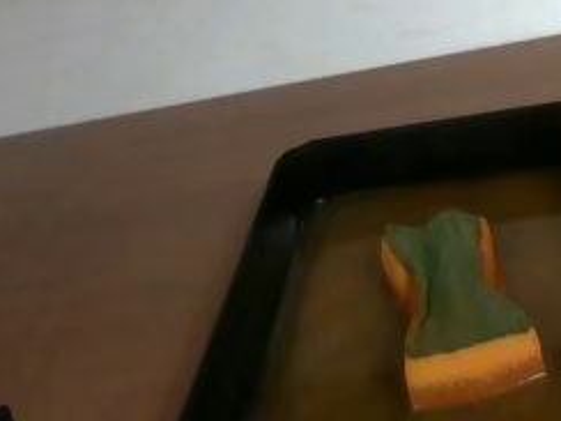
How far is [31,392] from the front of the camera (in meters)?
0.396

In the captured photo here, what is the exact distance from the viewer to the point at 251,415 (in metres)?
0.332

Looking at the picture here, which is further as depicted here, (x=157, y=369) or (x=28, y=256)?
(x=28, y=256)

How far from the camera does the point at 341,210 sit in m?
0.443

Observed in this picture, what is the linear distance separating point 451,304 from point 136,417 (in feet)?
0.504

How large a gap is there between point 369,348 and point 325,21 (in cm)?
33.9

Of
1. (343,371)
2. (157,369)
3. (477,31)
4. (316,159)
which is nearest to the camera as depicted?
(343,371)

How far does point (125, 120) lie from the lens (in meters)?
0.669

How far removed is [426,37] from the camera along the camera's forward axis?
0.596 m

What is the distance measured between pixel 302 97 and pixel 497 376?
1.174ft

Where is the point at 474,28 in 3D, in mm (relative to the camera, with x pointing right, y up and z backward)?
(158, 147, -584)

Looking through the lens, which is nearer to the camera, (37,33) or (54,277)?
(54,277)

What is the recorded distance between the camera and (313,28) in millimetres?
609

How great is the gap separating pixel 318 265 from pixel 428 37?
0.274 meters

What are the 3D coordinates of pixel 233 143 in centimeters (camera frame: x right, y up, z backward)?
(-3.3, 5.0, -56.9)

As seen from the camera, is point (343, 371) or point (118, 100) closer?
point (343, 371)

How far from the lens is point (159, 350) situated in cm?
39.2

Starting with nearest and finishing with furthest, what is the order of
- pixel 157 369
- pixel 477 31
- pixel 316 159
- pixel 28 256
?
1. pixel 157 369
2. pixel 316 159
3. pixel 28 256
4. pixel 477 31

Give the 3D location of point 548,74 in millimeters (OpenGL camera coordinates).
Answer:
(195, 99, -520)

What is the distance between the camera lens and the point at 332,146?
0.437 m

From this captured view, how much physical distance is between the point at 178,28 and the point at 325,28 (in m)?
0.122

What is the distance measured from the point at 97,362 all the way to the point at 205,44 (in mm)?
319

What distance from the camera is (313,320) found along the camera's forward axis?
37.1 cm
